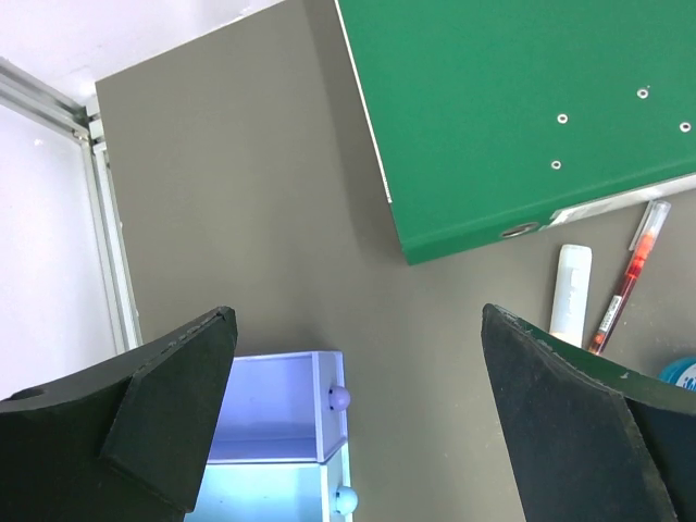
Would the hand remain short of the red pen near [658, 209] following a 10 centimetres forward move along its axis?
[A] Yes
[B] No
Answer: [A] Yes
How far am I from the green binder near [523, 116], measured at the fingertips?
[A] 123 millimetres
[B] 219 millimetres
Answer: [B] 219 millimetres
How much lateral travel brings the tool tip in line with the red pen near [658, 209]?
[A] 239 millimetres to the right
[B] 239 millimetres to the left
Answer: [A] 239 millimetres to the right
